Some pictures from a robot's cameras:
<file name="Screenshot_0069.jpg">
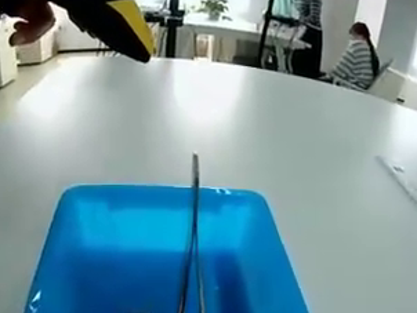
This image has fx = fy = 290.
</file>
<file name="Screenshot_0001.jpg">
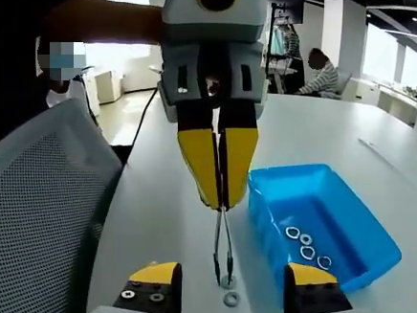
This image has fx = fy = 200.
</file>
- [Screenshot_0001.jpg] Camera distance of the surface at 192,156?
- around 0.4 feet
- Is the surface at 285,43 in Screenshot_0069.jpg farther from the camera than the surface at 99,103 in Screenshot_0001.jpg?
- no
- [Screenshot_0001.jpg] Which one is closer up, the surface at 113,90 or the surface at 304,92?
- the surface at 304,92
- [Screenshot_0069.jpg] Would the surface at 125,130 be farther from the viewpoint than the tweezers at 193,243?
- yes
